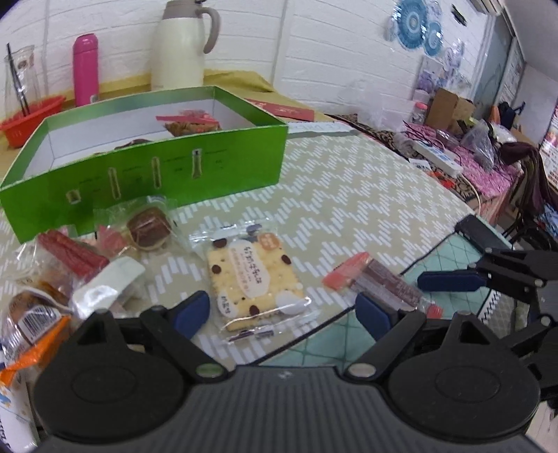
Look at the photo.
If the frame stays fixed, which way must the picture move to put the green box @ (115, 178) in the centre, left or right?
=> right
Assuming they are the same real size, which would fill more of this camera's frame, the white thermos jug or the cracker packet @ (258, 291)?
=> the cracker packet
Does the cracker packet @ (258, 291) fail to be nearer the camera than the white thermos jug?
=> no
